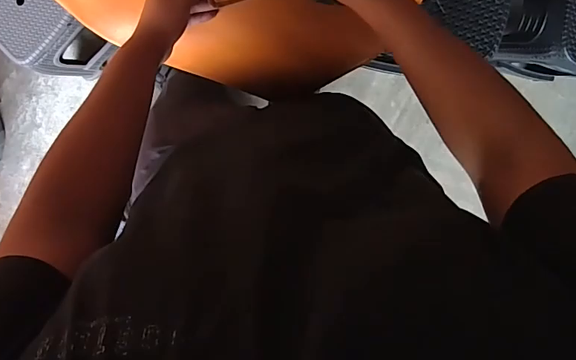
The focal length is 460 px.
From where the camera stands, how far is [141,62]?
1.664ft

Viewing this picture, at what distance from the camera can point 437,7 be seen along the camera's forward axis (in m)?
0.69

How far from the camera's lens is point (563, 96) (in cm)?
149.7

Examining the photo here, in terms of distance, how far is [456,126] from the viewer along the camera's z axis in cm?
45.0

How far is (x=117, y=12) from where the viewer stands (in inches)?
23.37

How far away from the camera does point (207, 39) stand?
0.63 meters

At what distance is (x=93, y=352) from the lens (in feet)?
0.69

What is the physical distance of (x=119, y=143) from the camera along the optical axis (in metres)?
0.47

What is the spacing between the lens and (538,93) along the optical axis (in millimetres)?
1457
